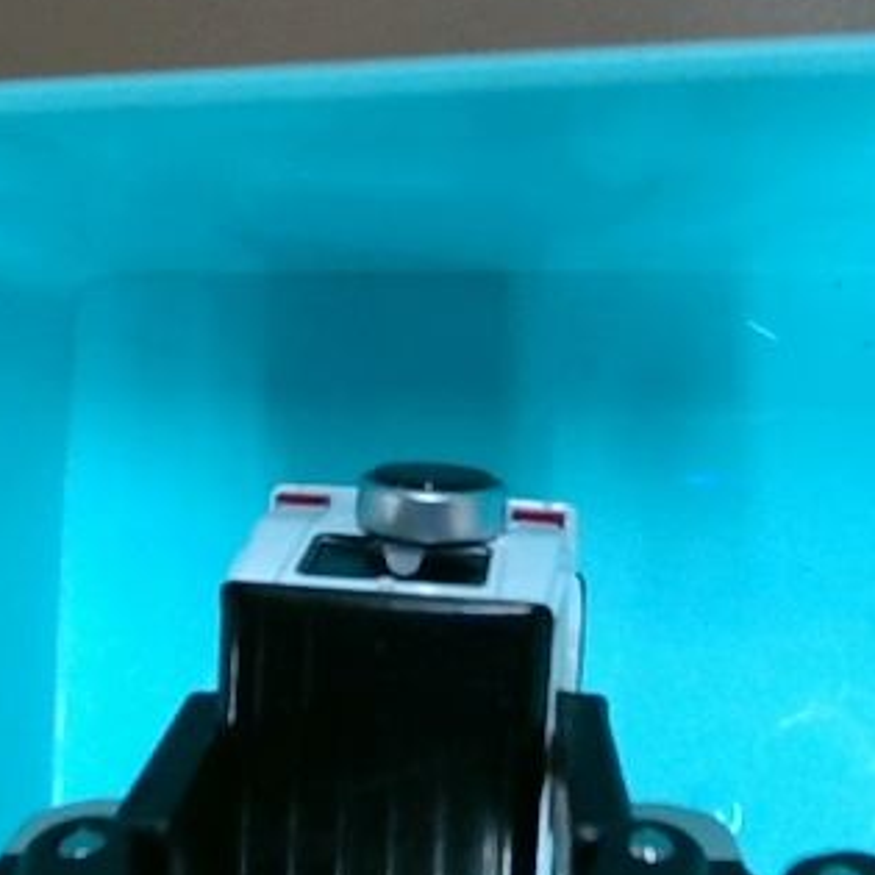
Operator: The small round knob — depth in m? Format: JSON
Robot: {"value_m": 0.150}
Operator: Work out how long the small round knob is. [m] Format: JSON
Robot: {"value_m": 0.021}
